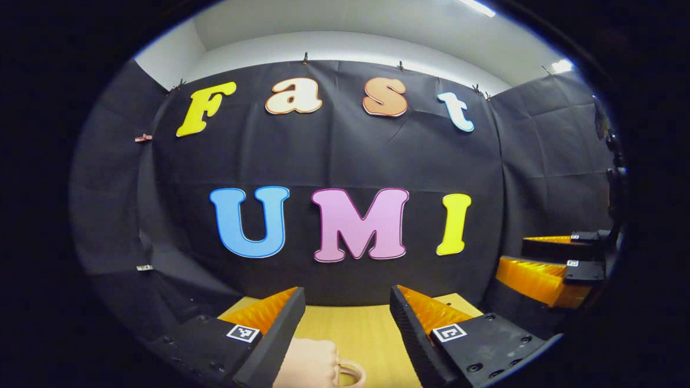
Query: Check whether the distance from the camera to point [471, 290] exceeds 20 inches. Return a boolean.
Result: true
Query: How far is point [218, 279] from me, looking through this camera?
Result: about 26.4 inches
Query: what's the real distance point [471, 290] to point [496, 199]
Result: about 21.2 inches
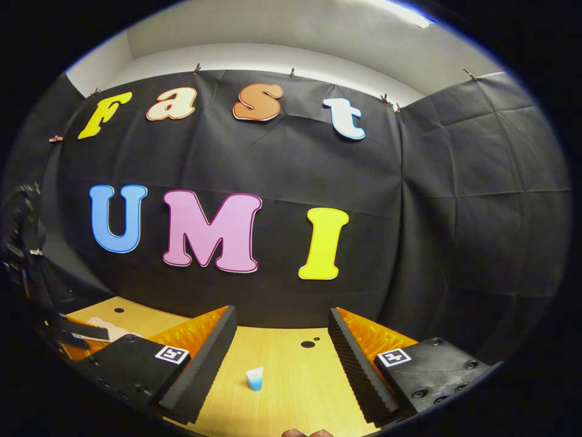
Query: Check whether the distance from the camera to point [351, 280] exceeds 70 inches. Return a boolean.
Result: false
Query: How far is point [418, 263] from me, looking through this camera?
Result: about 27.6 inches
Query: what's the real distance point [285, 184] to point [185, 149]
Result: about 16.8 inches
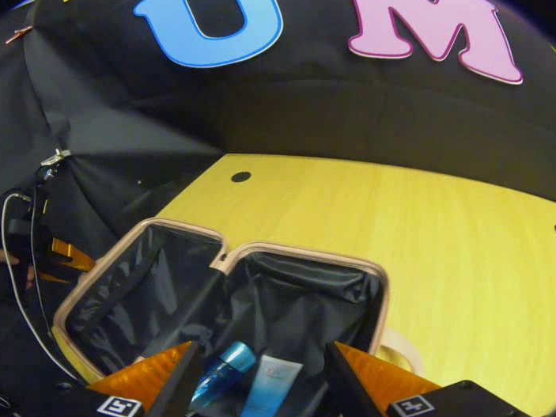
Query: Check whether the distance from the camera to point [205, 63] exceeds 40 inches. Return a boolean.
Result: false
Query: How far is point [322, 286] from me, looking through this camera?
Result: about 14.0 inches
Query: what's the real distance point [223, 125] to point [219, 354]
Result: about 24.9 inches
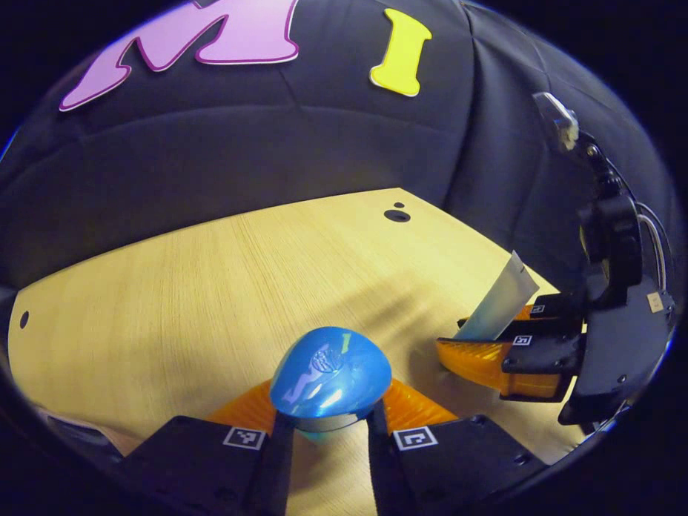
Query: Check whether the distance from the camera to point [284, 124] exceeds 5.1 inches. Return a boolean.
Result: true
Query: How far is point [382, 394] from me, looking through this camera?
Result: about 3.6 inches
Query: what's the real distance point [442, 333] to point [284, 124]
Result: about 16.3 inches
